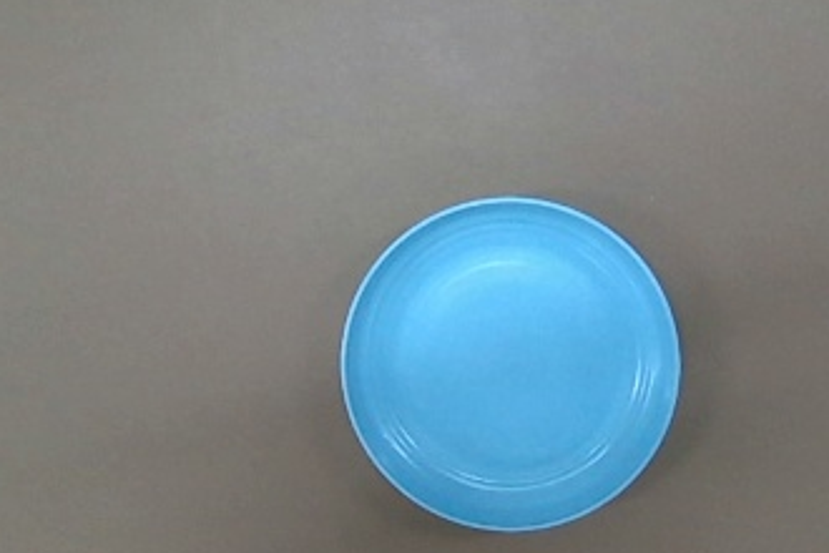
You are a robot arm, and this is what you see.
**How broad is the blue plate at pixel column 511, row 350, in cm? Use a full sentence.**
To fit around the blue plate at pixel column 511, row 350, the fingers should spread 19.7 cm.

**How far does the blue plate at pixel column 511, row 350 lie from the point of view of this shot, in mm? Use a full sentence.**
Relative to the camera, the blue plate at pixel column 511, row 350 sits at a depth of 587 mm.

